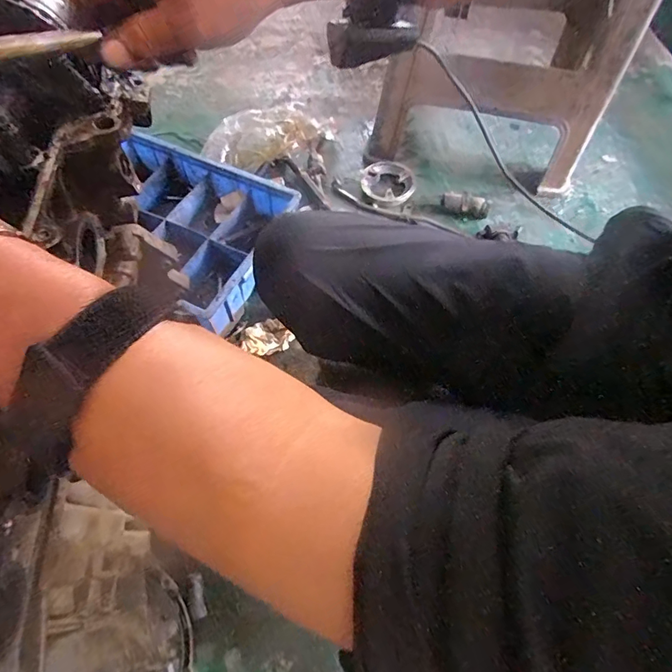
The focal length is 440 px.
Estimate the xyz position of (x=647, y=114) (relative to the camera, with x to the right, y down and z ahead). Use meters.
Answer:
(0.683, -0.487, 0.992)

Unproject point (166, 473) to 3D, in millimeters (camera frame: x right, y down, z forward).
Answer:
(-59, 48, 151)

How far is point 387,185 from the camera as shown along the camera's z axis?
3.160 feet

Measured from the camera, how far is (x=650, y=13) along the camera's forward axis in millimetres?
694

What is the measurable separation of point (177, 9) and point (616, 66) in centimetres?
79.7

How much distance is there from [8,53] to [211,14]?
0.376 feet

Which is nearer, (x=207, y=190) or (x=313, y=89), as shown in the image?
(x=207, y=190)

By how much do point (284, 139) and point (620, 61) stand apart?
62.5cm

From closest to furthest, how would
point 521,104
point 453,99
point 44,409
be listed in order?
point 44,409 → point 521,104 → point 453,99

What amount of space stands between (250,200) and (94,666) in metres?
0.751

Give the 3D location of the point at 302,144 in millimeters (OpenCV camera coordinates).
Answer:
(-76, -423, 978)

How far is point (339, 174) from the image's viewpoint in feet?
3.334

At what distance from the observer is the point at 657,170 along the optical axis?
3.124ft

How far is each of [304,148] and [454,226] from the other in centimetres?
37.4

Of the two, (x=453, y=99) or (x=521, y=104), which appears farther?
(x=453, y=99)

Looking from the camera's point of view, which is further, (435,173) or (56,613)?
(435,173)

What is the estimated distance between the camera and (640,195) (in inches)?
36.86

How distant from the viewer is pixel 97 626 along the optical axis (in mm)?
383

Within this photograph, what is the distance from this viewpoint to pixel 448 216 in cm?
92.1

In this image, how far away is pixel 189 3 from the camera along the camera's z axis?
25.5 cm

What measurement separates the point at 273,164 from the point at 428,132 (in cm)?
37.5

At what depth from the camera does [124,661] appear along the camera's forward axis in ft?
1.257

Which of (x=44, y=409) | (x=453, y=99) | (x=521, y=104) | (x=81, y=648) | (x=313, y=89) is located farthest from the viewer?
(x=313, y=89)
